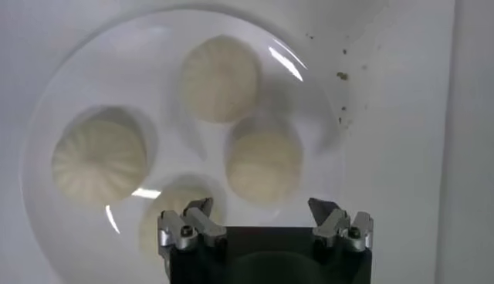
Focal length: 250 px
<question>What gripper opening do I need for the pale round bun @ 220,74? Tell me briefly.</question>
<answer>About 8.0 centimeters.</answer>
